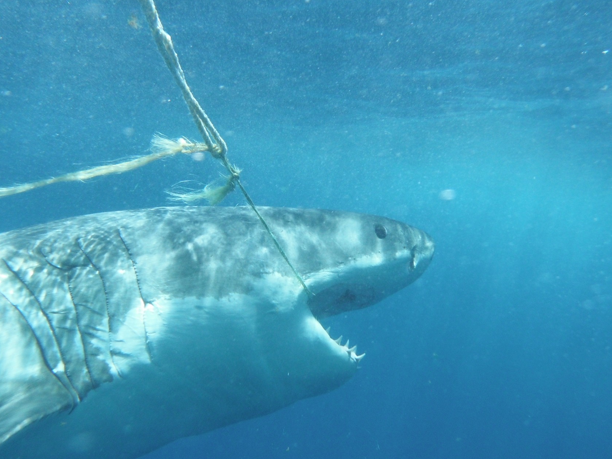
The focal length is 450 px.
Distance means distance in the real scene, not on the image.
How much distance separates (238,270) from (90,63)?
682 inches

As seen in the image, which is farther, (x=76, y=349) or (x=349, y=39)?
(x=349, y=39)

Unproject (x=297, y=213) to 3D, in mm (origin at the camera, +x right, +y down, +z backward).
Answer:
(-48, -107, -3394)

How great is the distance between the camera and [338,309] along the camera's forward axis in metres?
3.45

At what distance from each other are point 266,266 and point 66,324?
1154 mm

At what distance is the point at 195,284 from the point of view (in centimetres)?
273

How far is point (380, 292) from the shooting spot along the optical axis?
11.0 ft

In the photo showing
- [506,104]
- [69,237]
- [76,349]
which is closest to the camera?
[76,349]

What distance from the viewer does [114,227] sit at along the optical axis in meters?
3.14

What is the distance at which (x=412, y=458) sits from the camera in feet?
66.4

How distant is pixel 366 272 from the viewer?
10.2 ft

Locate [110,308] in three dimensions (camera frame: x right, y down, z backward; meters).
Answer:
(-1.10, 0.47, -2.64)

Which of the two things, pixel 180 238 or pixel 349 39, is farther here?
pixel 349 39

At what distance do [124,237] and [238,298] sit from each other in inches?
34.1

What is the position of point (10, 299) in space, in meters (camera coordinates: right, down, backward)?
(-1.64, 0.41, -2.65)

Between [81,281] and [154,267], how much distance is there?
16.4 inches

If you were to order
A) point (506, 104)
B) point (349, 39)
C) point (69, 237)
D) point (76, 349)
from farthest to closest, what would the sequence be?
point (506, 104), point (349, 39), point (69, 237), point (76, 349)

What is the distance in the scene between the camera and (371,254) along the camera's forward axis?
10.3ft

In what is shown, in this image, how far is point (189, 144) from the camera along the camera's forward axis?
97.4 inches

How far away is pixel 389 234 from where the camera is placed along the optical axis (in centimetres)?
329

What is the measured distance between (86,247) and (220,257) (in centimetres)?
83

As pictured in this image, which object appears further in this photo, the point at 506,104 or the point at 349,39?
the point at 506,104

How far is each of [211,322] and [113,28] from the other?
1459 cm
